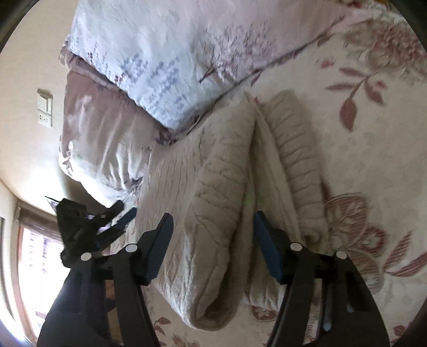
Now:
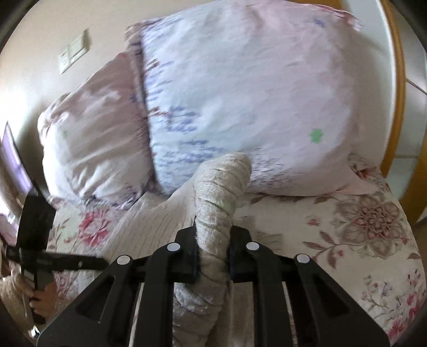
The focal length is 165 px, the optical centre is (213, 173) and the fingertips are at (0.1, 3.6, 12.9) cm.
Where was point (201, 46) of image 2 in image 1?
[100, 16]
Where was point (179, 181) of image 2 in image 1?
[175, 111]
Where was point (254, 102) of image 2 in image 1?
[165, 5]
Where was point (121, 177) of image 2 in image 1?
[135, 147]
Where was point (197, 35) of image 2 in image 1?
[93, 14]
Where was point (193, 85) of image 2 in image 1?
[119, 39]
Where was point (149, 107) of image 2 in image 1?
[113, 81]
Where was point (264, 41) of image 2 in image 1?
out of view
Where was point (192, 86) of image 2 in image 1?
[119, 40]
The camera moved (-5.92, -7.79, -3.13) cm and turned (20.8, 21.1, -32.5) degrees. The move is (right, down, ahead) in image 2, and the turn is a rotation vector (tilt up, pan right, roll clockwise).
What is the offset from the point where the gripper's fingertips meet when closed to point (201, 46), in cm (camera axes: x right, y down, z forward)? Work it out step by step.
In image 1: (100, 16)
Lens distortion: too large to triangulate
Depth by eye ≈ 19.9 cm
Right of the camera ≈ -1.9 cm
Down from the camera ≈ -19.9 cm
Offset = (right, down, depth) - fingertips = (-1.9, -19.9, 19.9) - (0.1, 3.6, 12.9) = (-2.0, -23.5, 7.0) cm
Is that point where the fingertips would close? no
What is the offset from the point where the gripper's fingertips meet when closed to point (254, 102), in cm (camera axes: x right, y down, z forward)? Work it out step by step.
In image 1: (165, 5)
Lens distortion: too large to triangulate
Depth by eye ≈ 21.1 cm
Right of the camera ≈ 5.8 cm
Down from the camera ≈ -10.0 cm
Offset = (right, down, depth) - fingertips = (5.8, -10.0, 21.1) - (0.1, 3.6, 12.9) = (5.7, -13.6, 8.2) cm
Is that point where the fingertips would close? no
